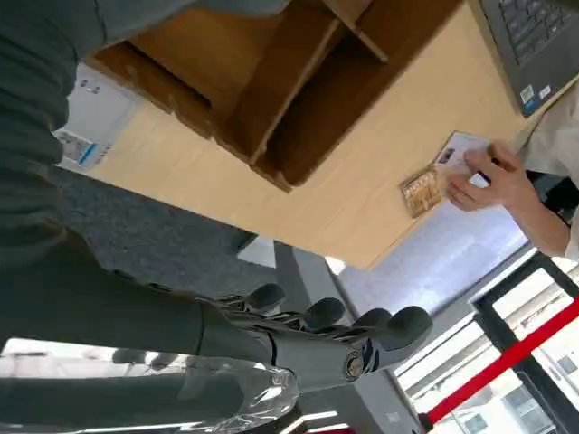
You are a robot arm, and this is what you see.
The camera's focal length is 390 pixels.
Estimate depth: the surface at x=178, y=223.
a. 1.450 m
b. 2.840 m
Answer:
a.
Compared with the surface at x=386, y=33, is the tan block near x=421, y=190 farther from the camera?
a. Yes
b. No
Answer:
a.
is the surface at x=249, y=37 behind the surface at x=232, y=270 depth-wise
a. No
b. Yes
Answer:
a.
